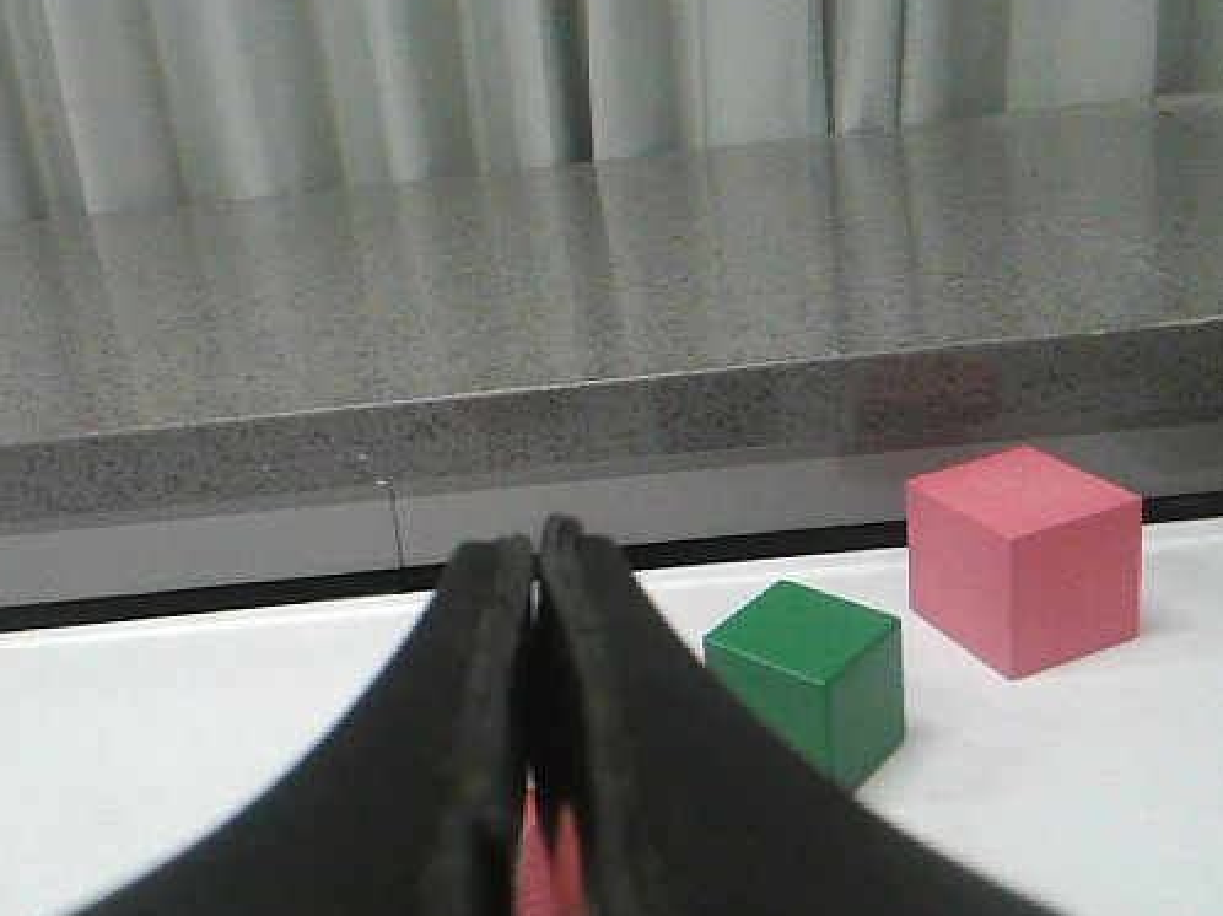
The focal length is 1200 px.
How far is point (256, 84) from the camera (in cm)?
112.0
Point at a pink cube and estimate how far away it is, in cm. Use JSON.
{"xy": [1025, 546], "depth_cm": 44.4}
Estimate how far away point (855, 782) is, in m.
0.41
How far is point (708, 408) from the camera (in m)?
0.54
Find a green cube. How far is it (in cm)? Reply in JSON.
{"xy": [806, 656], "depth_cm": 40.3}
